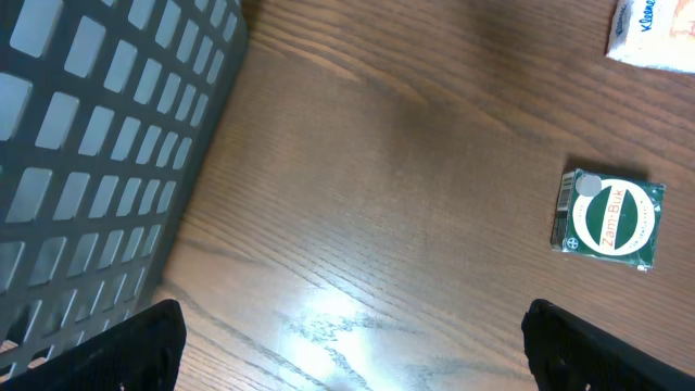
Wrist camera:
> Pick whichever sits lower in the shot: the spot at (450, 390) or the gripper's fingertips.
The spot at (450, 390)
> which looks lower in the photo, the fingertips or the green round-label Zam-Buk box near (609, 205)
The fingertips
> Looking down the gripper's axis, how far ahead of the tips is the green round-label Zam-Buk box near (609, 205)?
Approximately 15.8 cm
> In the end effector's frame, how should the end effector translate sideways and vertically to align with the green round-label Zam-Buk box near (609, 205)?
Right by 19.2 cm, then down by 4.7 cm
